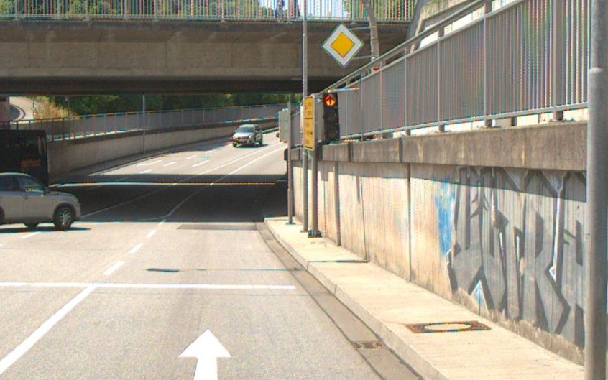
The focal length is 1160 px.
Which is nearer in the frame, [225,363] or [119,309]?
[225,363]

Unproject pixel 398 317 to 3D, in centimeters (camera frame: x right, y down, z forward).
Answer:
(99, 128, 1229)

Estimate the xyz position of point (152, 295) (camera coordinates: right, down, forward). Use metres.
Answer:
(-2.11, 1.39, 16.00)

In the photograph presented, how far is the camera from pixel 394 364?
1005 cm

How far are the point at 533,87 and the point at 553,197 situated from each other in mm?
1197

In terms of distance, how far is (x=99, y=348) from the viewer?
10.7 meters

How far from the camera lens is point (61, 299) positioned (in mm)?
15164

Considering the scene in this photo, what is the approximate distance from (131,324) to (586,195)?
5.65 meters

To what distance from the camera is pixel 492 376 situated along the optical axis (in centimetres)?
848

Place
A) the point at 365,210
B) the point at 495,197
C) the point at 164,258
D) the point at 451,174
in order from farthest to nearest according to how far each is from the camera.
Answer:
1. the point at 164,258
2. the point at 365,210
3. the point at 451,174
4. the point at 495,197

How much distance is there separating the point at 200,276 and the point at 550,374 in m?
11.0

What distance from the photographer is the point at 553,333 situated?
9747 millimetres

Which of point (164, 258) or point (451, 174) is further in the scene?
point (164, 258)

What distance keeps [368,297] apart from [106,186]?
1861 inches

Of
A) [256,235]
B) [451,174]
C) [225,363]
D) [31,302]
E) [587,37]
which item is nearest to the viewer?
[587,37]

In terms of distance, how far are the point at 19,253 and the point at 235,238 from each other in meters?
8.24

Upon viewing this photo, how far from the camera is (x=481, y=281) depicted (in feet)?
40.2

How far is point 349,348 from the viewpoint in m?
11.0

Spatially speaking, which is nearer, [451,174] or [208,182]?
[451,174]

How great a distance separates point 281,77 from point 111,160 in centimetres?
3708

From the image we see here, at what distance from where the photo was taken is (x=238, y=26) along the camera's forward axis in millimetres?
40941

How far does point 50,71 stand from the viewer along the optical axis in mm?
42048

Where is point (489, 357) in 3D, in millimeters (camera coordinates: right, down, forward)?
(1482, 1273, 9361)
